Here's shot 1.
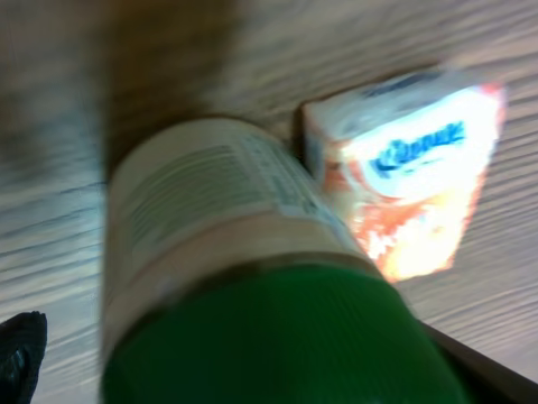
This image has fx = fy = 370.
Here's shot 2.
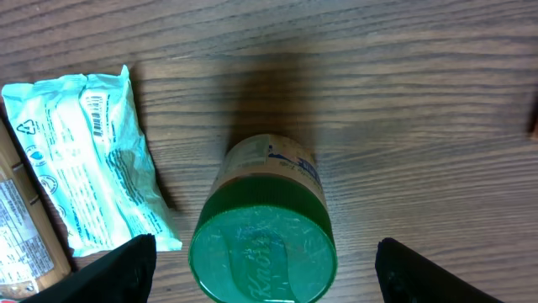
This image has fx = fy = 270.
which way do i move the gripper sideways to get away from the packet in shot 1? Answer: Left.
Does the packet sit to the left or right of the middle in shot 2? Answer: Left.
